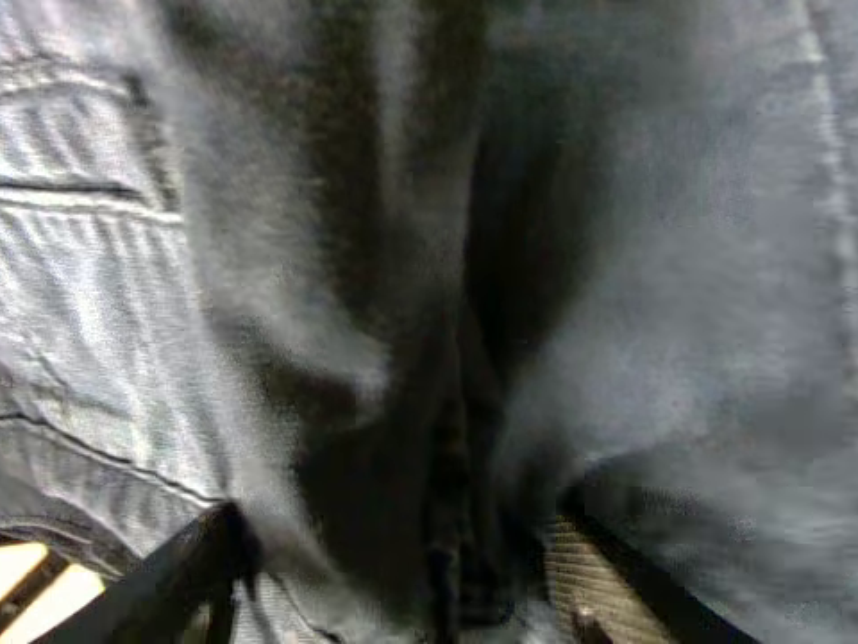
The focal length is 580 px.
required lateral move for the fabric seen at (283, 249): Left.
